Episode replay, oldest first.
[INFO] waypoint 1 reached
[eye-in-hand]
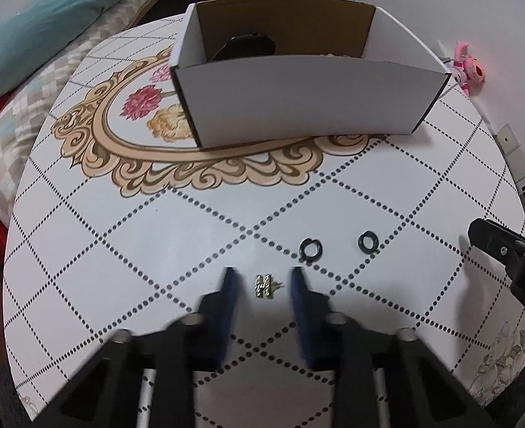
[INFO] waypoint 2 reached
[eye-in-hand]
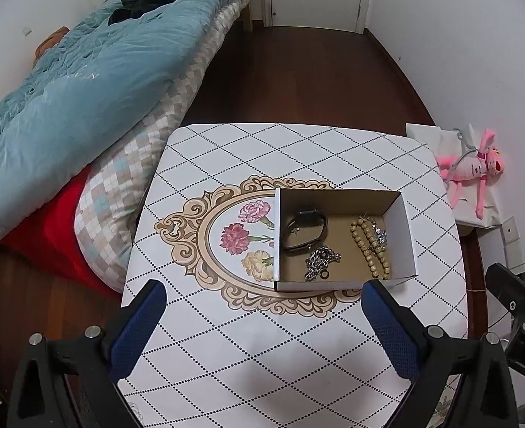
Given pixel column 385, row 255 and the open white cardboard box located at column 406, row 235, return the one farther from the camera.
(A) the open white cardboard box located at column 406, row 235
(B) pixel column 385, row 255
B
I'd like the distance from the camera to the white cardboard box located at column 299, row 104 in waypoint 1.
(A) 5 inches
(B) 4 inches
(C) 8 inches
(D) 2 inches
A
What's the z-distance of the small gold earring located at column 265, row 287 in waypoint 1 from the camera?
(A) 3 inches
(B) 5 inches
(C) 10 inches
B
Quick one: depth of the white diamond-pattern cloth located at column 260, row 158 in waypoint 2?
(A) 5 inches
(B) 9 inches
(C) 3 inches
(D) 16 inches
D
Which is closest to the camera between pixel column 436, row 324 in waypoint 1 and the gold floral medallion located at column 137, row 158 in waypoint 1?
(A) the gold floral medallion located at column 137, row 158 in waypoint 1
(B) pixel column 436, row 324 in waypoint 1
B
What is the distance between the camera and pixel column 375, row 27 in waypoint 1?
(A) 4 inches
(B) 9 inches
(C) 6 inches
C
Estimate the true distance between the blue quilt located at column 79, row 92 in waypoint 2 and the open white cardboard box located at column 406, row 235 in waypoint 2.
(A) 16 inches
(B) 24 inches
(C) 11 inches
B
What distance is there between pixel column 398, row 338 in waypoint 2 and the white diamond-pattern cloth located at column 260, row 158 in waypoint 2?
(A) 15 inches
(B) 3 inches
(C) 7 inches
A
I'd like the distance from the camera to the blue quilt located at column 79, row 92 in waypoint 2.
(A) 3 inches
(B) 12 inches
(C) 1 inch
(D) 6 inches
B
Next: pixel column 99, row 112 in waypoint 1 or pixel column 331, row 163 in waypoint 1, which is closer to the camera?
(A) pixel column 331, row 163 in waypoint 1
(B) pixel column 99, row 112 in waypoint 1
A
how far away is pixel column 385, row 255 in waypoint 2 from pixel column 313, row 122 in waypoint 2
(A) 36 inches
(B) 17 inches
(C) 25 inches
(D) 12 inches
A
